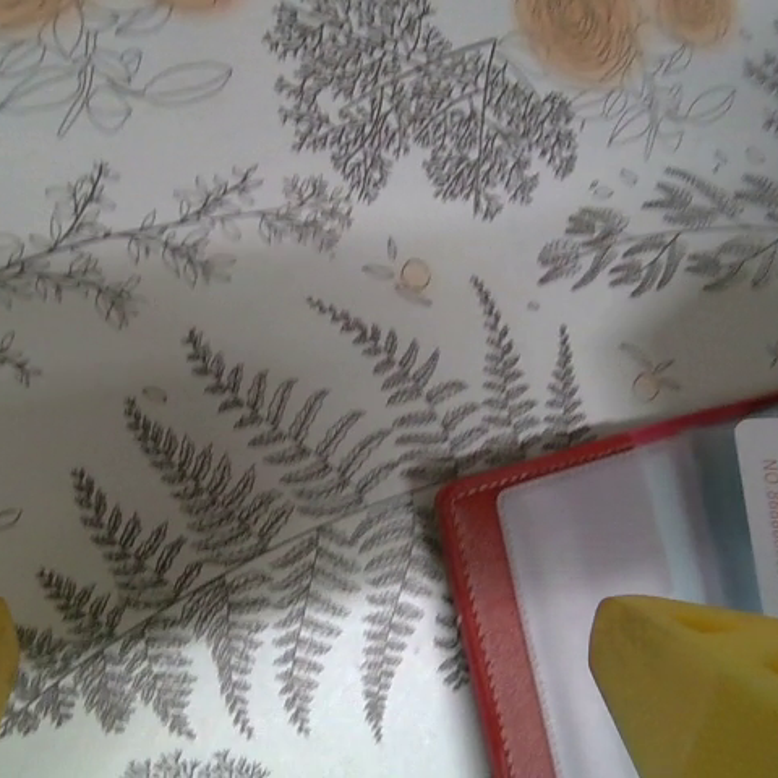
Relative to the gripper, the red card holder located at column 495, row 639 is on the right.
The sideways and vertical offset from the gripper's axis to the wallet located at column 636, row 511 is 7.9 cm to the right and 2.5 cm down.
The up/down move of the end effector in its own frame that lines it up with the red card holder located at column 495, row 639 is 4.7 cm down.
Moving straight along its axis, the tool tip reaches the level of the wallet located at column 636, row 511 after 6.1 cm.
